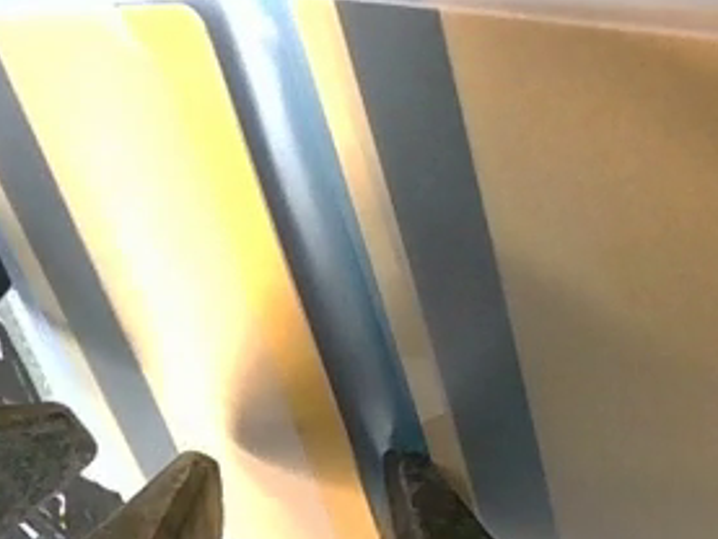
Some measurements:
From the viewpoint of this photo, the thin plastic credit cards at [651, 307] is 0.104 metres away.
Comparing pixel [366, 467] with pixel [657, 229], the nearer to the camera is pixel [657, 229].
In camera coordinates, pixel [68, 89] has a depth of 0.147 metres.
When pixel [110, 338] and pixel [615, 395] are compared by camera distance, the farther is pixel [110, 338].
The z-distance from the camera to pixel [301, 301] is 0.140 metres.
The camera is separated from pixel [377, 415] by 0.143 metres.
